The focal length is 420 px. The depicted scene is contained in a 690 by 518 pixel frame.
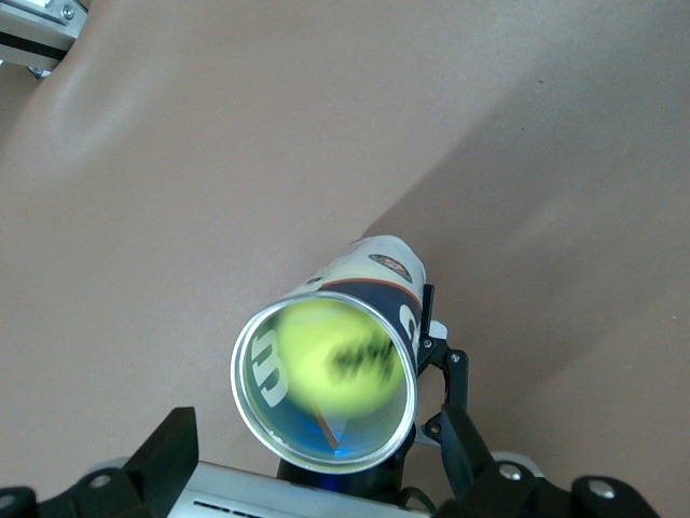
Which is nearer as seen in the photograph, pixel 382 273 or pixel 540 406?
pixel 382 273

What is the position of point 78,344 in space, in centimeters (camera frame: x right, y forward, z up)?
(-27.7, 42.4, -8.6)

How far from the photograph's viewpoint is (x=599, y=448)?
0.356 meters

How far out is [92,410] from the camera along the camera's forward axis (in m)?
0.440

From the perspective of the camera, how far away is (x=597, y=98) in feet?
0.972

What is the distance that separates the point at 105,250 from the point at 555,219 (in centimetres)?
40.0

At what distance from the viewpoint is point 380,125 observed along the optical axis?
0.330 m

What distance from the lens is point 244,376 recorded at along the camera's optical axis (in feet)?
0.504

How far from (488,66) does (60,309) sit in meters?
0.454

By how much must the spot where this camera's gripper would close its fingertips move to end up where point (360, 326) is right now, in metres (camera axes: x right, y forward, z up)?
(0.016, -0.003, 0.034)

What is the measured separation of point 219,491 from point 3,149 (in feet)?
1.369

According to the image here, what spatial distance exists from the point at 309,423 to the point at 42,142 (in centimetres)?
38.7

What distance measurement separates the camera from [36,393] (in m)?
0.448

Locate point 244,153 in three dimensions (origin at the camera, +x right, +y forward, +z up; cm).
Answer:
(-8.7, 35.0, 9.0)

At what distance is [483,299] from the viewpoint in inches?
13.62

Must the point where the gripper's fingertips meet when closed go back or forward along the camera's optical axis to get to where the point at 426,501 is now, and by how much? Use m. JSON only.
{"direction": "forward", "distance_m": 0.023}

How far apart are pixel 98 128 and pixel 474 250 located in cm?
34.5

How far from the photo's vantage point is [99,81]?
360 mm

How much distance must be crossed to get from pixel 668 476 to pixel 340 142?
0.393 m

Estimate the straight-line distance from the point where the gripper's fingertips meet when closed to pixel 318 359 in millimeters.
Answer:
21

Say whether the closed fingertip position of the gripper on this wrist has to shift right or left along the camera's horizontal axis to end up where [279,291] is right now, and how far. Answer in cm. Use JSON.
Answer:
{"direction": "left", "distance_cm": 4.9}

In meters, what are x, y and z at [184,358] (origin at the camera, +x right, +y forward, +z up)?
(-0.159, 0.406, -0.096)

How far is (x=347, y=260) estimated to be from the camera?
20.6cm

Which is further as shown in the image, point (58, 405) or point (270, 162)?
point (58, 405)

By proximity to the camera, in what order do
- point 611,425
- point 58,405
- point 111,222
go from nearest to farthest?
point 611,425
point 111,222
point 58,405

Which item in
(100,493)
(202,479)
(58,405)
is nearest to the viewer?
(100,493)

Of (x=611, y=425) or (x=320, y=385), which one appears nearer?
(x=320, y=385)
